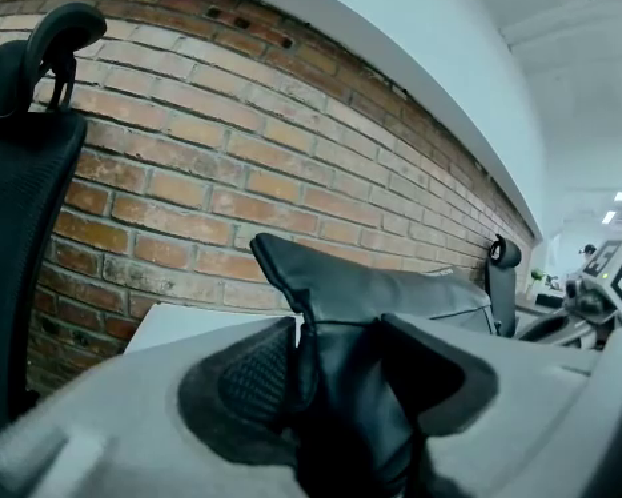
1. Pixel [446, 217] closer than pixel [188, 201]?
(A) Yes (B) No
B
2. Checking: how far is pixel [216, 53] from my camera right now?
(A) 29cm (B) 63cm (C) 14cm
A
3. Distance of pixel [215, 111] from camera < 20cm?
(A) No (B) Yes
A
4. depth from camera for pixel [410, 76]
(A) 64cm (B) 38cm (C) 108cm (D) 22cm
B
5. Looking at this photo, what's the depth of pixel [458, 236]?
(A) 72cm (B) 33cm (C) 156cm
A
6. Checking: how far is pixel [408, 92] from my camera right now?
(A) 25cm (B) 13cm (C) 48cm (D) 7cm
C
